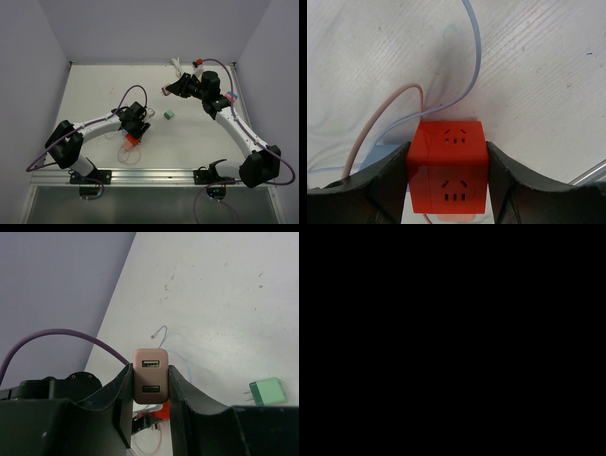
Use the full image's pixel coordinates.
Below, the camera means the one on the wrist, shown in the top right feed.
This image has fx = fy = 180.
please estimate depth for the socket near (447, 168)
123 mm
Quick one: is the socket near (447, 168) under 20 mm wide? Return a boolean.
false
